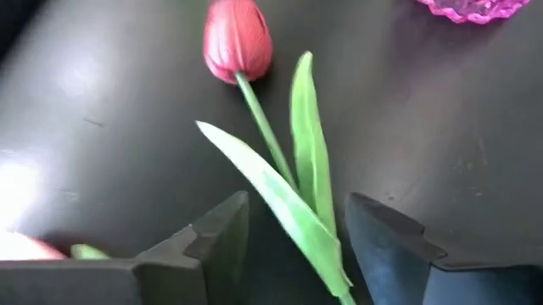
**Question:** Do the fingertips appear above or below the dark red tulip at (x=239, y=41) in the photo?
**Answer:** below

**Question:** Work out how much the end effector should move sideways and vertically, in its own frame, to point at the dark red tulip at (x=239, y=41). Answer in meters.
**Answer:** left: 0.026 m, up: 0.061 m

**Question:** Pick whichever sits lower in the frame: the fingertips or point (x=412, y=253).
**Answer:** point (x=412, y=253)

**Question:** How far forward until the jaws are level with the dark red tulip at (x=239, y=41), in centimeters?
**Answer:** approx. 4.0 cm

